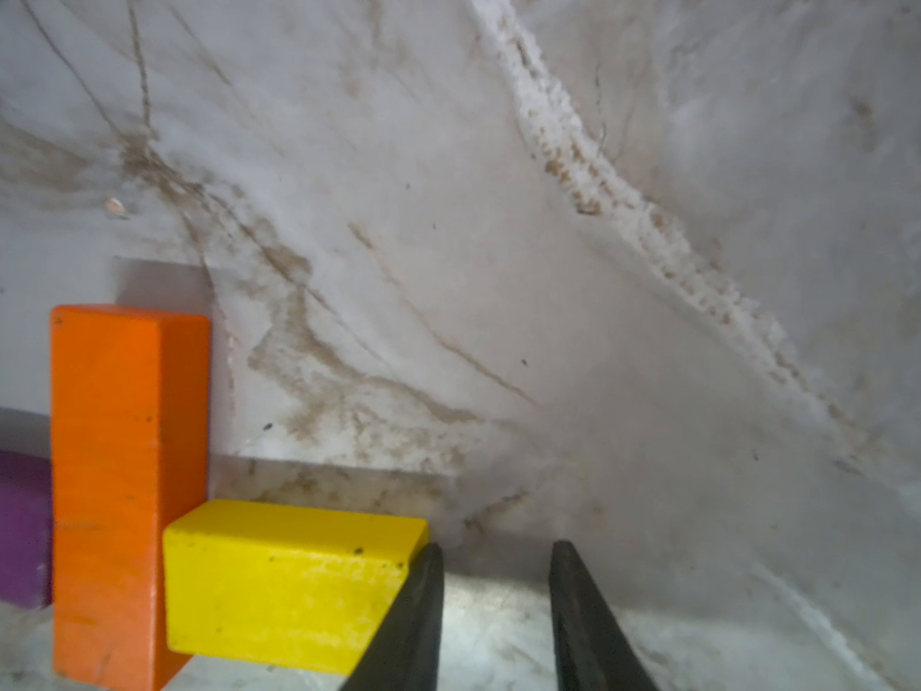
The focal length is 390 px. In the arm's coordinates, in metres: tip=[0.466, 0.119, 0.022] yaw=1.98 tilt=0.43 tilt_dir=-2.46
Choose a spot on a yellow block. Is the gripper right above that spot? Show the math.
Yellow block: pixel (288, 583)
Spot straight below the gripper: (502, 555)
Gap right in the image: about -0.047 m
Gap up in the image: about 0.000 m
Image right, in the arm's axes = (cos(yaw), sin(yaw)) = (cos(1.98), sin(1.98)) = (-0.398, 0.917)
Image up, in the arm's axes = (-sin(yaw), cos(yaw)) = (-0.917, -0.398)
Move = gap right * image right + gap up * image up = -0.047 * (-0.398, 0.917) + 0.000 * (-0.917, -0.398) = (0.019, -0.043) m
Target = tip + move = (0.466, 0.119) + (0.019, -0.043) = (0.485, 0.076) m
Length of the move = sqrt(0.019^2 + (-0.043)^2) = 0.047 m
Lined up (within 0.02 m)? 0.047 >= 0.02, so no
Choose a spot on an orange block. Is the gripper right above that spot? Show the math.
Orange block: pixel (126, 478)
Spot straight below the gripper: (502, 555)
Gap right in the image: about -0.087 m
Gap up in the image: about 0.020 m
Image right, in the arm's axes = (cos(yaw), sin(yaw)) = (cos(1.98), sin(1.98)) = (-0.398, 0.917)
Image up, in the arm's axes = (-sin(yaw), cos(yaw)) = (-0.917, -0.398)
Move = gap right * image right + gap up * image up = -0.087 * (-0.398, 0.917) + 0.020 * (-0.917, -0.398) = (0.016, -0.088) m
Target = tip + move = (0.466, 0.119) + (0.016, -0.088) = (0.482, 0.031) m
Length of the move = sqrt(0.016^2 + (-0.088)^2) = 0.089 m
Lined up (within 0.02 m)? 0.089 >= 0.02, so no
